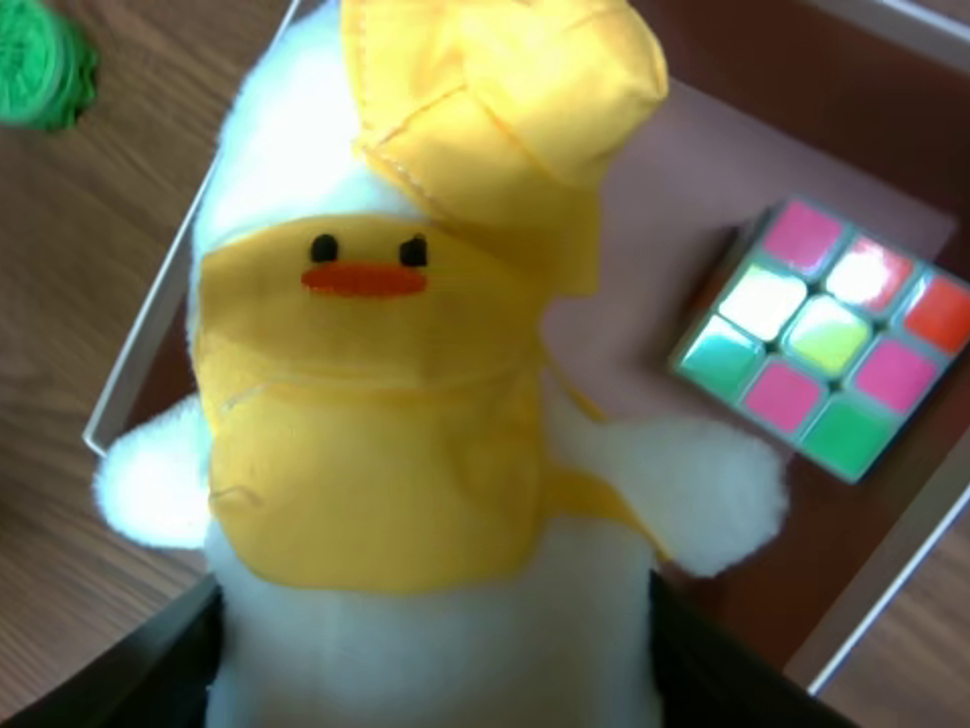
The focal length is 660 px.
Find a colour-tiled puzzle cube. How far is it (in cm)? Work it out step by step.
Location: (831, 332)
Edges: (768, 428), (884, 246)
Apparent size = √((884 − 768)² + (428 − 246)²) = 216 px
Physical size ≈ 5.5 cm
Distance = focal length × physical size ÷ apparent size = 660 × 5.5 ÷ 216 = 16.8 cm
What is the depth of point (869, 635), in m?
0.223
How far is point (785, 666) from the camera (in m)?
0.156
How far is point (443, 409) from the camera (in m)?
0.081
